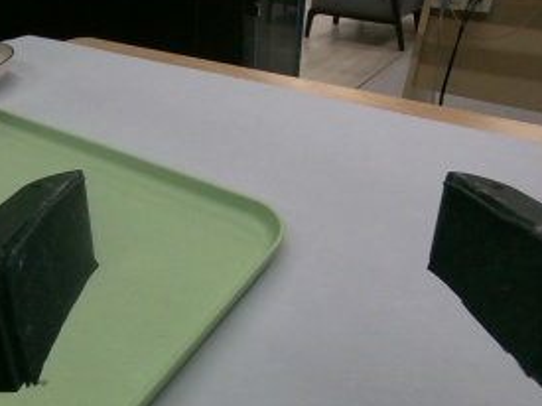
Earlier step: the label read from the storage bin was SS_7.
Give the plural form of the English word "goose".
The plural of "goose" is "geese".

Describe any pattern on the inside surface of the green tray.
The inside of the green tray is plain, with no visible pattern.

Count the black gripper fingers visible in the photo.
There are two black gripper fingers.

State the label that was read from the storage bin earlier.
The label read from the storage bin was SS_7.

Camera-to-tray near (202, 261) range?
24.3 cm

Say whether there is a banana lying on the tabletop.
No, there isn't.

